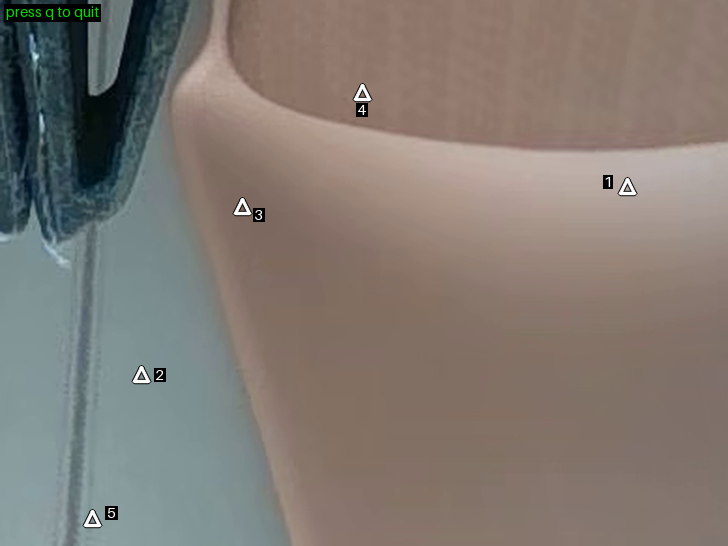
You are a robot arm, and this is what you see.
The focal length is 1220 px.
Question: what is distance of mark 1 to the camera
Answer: 21.8 inches.

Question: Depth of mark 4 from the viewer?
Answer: 20.5 inches.

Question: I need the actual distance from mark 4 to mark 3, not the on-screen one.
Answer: 2.8 inches.

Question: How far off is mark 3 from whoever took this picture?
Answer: 20.2 inches.

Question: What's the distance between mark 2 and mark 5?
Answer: 3.7 inches.

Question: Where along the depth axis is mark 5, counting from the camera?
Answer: 23.3 inches.

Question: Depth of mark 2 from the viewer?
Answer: 26.0 inches.

